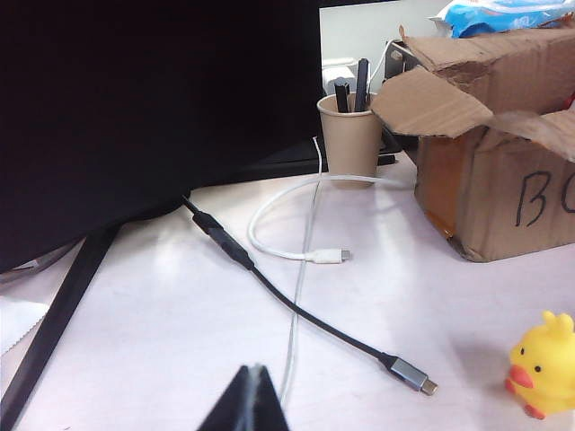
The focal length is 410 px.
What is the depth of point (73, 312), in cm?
33.2
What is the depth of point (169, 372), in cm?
27.5
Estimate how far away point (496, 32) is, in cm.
39.8
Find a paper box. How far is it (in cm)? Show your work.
Pixel: (483, 92)
Opposite edges: (473, 39), (473, 259)
Size in pixels = 259 − 39 = 220 px
Real size ≈ 20.3 cm
Distance from the camera = focal length × real size ÷ size in pixels = 410 × 20.3 ÷ 220 = 37.8 cm
